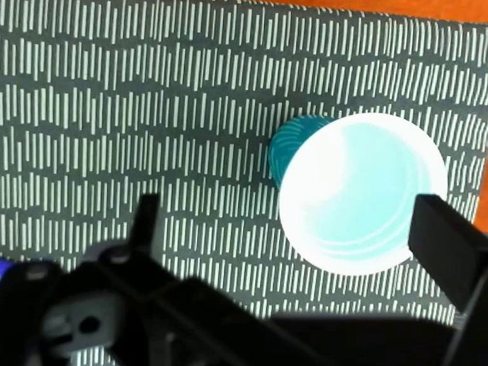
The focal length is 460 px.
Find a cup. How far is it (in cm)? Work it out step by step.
Pixel: (355, 164)
Opposite edges: (279, 198), (447, 189)
Apparent span = √((447 - 279)² + (198 - 189)²) = 168 px
True span ≈ 10.1 cm
Depth = focal length · true span / apparent span = 460 · 10.1 / 168 = 27.7 cm
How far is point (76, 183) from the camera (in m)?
0.365
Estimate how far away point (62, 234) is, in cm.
37.3
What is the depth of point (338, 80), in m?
0.370
